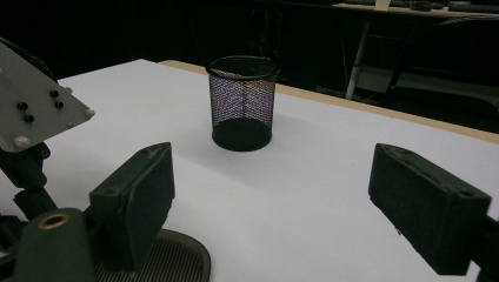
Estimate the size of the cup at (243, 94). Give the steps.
Physical size ≈ 12.5 cm
Edges: (243, 56), (243, 150)
Size in pixels = 150 − 56 = 94 px
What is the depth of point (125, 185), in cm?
6.7
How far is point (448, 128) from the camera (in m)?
0.437
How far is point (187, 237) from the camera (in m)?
0.209
